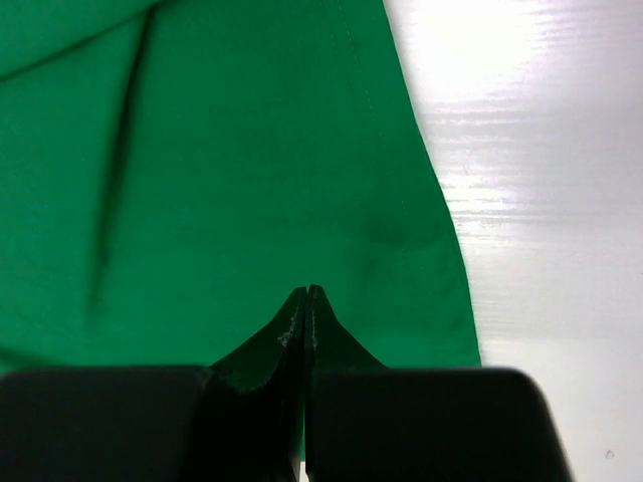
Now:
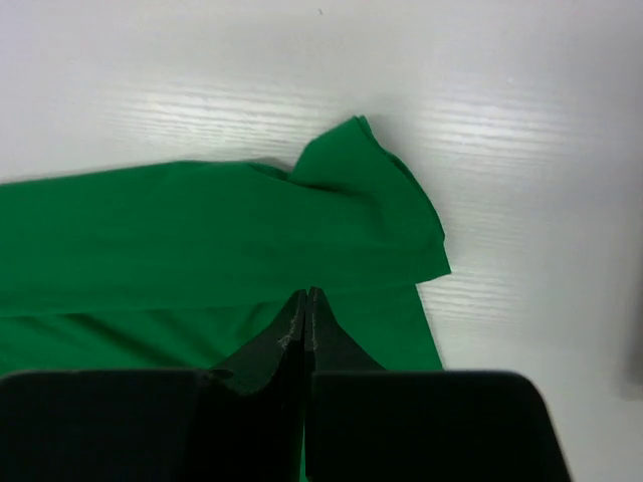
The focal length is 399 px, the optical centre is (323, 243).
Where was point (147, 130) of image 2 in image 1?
out of view
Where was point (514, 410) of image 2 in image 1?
on the gripper
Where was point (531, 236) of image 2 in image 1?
out of view
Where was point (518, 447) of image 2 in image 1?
on the gripper
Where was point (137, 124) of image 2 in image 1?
out of view
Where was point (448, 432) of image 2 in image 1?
on the gripper
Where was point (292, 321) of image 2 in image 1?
on the gripper
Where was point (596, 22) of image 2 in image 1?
out of view
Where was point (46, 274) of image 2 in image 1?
out of view
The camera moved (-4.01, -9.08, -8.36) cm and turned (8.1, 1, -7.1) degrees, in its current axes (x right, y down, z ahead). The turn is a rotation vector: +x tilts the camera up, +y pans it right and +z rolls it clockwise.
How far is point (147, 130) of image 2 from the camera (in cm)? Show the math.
Match in image 1: out of view, so can't triangulate
Depth: about 22.4 cm
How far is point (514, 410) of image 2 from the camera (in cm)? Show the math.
Match in image 1: it moves with the camera, so can't triangulate
Depth: about 3.2 cm
